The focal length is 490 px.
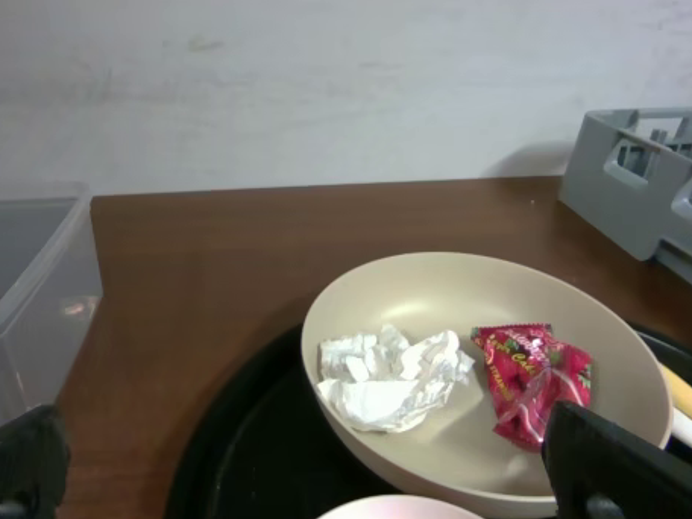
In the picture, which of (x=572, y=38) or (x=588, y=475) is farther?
(x=572, y=38)

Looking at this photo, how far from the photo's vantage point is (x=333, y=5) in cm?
51.2

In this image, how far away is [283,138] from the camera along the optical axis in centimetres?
57.4

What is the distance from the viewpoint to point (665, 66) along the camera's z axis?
613mm

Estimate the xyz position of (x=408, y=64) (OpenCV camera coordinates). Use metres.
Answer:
(0.069, -0.218, 0.555)

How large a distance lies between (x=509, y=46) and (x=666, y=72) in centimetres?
21.1

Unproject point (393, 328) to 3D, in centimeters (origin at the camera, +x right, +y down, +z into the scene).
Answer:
(3.2, 4.7, 34.0)

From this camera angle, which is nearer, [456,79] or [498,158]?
[456,79]

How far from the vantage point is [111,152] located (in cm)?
54.7

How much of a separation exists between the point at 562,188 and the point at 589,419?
558mm

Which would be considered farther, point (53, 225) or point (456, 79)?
point (456, 79)

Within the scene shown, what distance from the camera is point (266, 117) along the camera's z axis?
1.830 feet

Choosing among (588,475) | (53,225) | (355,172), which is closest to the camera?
(588,475)

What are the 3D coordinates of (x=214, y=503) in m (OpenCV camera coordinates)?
(-0.067, 0.124, 0.246)

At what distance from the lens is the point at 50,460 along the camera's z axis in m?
0.09

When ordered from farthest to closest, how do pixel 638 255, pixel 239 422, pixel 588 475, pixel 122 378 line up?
pixel 638 255, pixel 122 378, pixel 239 422, pixel 588 475

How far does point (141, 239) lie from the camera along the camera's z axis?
1.599 ft

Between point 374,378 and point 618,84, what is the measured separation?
531 millimetres

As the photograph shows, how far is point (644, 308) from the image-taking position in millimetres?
416

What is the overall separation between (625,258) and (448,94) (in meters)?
0.26

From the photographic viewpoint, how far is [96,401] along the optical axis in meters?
0.31

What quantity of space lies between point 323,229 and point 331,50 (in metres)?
0.20

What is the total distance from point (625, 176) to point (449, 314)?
25.8 cm
